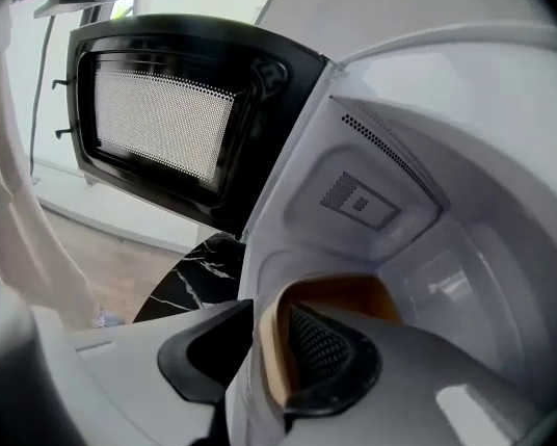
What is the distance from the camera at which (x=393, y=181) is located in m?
0.176

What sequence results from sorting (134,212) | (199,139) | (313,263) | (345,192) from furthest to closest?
(134,212) → (313,263) → (345,192) → (199,139)

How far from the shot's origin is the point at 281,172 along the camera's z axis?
16.1cm

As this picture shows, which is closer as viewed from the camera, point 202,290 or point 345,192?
point 202,290

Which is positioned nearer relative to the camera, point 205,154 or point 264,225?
point 205,154

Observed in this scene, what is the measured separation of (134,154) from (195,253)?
0.559ft

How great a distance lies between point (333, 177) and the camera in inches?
7.22

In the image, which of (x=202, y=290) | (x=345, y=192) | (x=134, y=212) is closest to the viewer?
(x=202, y=290)

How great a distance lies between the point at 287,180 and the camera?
16.2cm

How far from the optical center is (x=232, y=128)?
0.468 feet

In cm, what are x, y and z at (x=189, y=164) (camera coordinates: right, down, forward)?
(-11.2, -7.5, 17.4)

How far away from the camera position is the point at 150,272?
2.256 ft

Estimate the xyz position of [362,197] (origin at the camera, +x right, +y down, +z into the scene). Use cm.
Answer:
(11.7, -3.6, 20.5)

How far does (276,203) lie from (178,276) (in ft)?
0.509

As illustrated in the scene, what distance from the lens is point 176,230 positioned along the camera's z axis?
2.648ft

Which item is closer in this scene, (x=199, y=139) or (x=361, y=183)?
(x=199, y=139)

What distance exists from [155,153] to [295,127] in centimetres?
18.0

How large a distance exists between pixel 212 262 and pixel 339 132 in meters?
0.216

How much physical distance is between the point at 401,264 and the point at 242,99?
14.29 inches

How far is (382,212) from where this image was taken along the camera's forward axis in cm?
22.7

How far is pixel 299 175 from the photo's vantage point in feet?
0.507

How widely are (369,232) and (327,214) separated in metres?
0.098

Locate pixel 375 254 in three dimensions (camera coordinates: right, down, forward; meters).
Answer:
(0.195, 0.062, 0.286)
